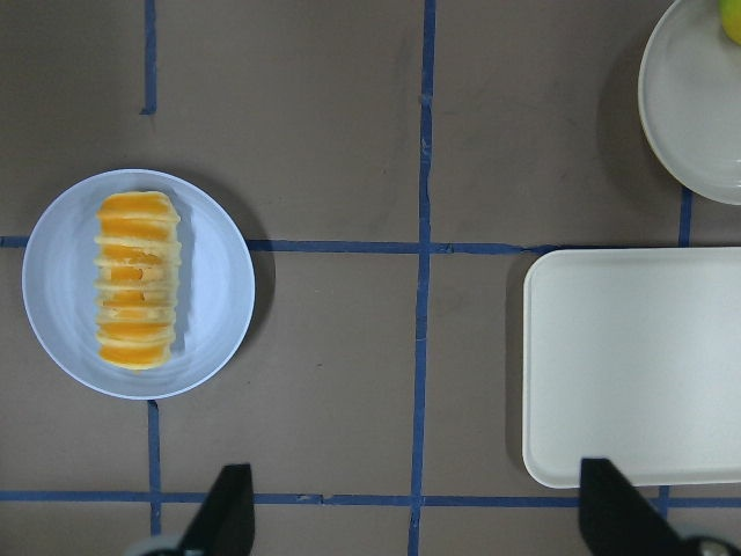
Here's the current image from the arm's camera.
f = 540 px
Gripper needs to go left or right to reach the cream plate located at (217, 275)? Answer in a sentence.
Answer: To center on the cream plate located at (217, 275), the arm must translate left.
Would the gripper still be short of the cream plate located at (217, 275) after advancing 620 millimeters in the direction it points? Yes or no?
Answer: No
